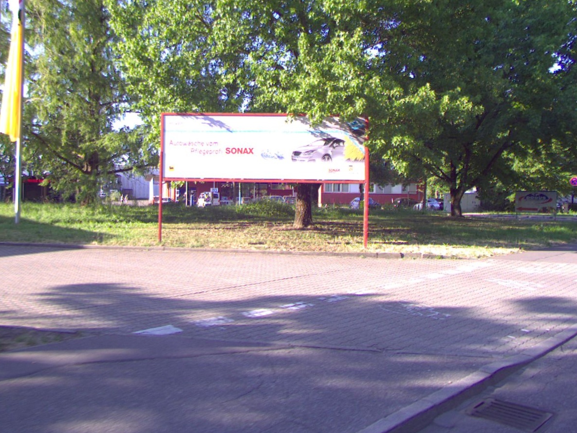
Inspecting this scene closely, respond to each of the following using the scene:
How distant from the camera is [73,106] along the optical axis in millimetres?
19095

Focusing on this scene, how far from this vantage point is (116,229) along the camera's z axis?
44.1 feet

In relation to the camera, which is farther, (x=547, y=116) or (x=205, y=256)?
(x=547, y=116)

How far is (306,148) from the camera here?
12.0 m

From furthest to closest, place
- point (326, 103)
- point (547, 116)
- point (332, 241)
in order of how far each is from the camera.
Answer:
point (547, 116) > point (332, 241) > point (326, 103)

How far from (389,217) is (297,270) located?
14.1 metres

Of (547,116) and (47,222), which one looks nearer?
(47,222)

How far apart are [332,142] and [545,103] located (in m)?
11.5

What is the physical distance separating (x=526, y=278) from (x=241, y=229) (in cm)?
806

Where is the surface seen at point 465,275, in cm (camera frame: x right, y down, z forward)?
(317, 103, 940)

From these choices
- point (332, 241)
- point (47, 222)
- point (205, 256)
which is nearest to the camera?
point (205, 256)

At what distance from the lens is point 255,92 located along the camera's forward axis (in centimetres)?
1417

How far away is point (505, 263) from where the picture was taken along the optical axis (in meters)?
11.1

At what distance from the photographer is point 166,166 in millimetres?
11780

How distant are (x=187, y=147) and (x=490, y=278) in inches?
280

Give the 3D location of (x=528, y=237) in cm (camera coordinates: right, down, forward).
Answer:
(685, 56, 1513)

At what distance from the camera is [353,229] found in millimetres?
15526

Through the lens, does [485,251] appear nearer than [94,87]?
Yes

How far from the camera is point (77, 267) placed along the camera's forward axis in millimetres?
8359

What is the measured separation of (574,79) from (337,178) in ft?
42.0

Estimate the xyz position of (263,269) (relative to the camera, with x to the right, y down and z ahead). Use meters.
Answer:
(-0.48, 0.93, 9.04)

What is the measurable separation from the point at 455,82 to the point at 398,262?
6729 millimetres

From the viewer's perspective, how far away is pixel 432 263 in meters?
10.6
